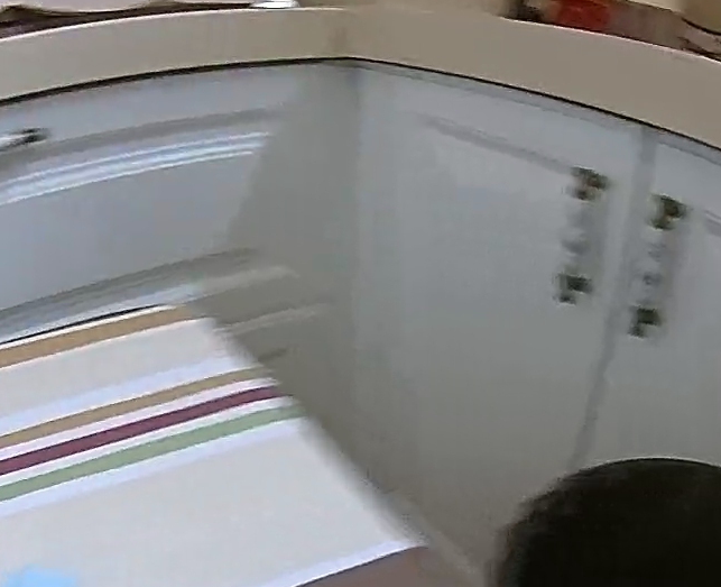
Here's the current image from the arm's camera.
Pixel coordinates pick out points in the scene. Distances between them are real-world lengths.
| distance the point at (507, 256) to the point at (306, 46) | 12.6 inches. |
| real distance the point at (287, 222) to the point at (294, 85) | 6.6 inches. |
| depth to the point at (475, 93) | 25.6 inches. |
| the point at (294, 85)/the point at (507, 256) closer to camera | The point at (507, 256). |
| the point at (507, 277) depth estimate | 26.4 inches. |
